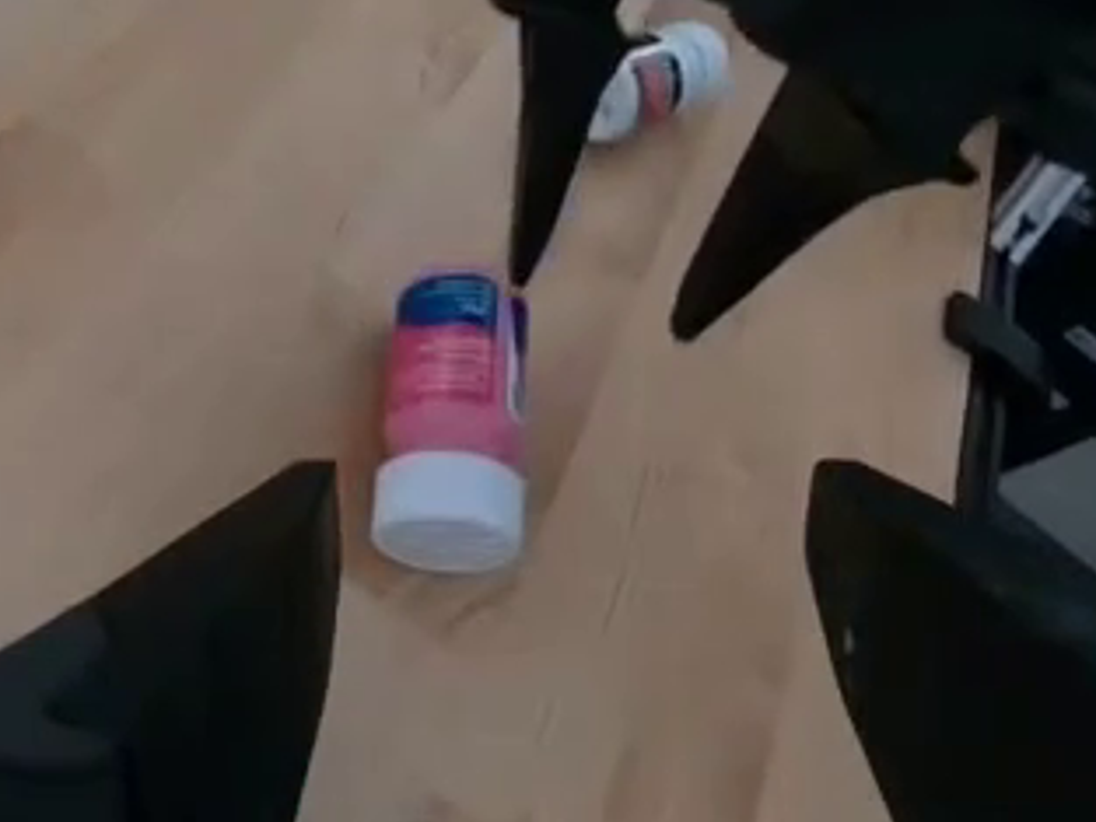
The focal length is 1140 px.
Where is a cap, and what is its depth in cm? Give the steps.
Location: (449, 491)
Opposite edges: (376, 512), (523, 512)
Span in pixels = 523 - 376 = 147 px
True span ≈ 3.7 cm
Distance from the camera = focal length × true span / span in pixels = 1140 × 3.7 / 147 = 28.7 cm
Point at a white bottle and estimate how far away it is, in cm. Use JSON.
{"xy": [674, 78], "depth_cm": 41.9}
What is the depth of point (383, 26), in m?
0.402
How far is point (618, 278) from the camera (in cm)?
40.0
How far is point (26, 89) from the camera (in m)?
0.317
